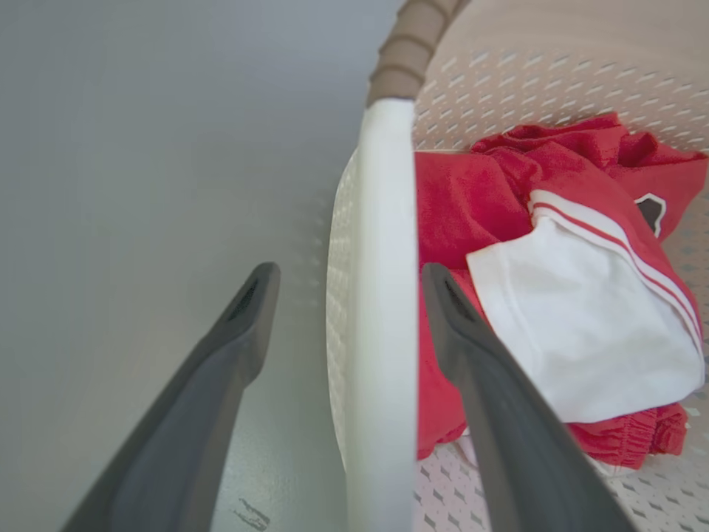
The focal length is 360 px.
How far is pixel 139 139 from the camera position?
0.185 m

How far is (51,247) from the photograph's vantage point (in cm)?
17.4

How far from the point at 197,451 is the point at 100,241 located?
0.165 metres

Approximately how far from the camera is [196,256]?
192mm

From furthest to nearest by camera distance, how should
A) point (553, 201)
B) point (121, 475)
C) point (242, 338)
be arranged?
point (553, 201), point (242, 338), point (121, 475)

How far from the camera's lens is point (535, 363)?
162 mm

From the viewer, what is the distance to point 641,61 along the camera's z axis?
14.6 centimetres

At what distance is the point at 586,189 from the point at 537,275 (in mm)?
45

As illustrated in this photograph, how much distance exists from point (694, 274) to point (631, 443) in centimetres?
11.2

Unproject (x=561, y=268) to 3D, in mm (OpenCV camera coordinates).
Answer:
(88, 1, 157)

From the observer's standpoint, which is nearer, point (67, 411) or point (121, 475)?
point (121, 475)

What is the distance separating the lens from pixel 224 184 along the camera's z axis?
0.640ft

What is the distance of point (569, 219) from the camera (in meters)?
0.155

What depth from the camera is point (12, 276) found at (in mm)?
169

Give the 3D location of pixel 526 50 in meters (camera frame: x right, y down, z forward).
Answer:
(0.066, -0.082, 0.136)

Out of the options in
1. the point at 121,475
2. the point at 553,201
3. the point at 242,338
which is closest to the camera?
the point at 121,475

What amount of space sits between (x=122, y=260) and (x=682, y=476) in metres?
0.312

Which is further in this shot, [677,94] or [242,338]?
[677,94]

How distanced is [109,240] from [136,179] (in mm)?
35

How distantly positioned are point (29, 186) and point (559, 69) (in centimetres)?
25.6

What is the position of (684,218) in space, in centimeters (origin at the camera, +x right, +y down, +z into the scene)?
(19.3, -2.8, 21.1)

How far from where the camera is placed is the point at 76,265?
178 mm

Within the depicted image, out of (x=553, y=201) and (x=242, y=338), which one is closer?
(x=242, y=338)
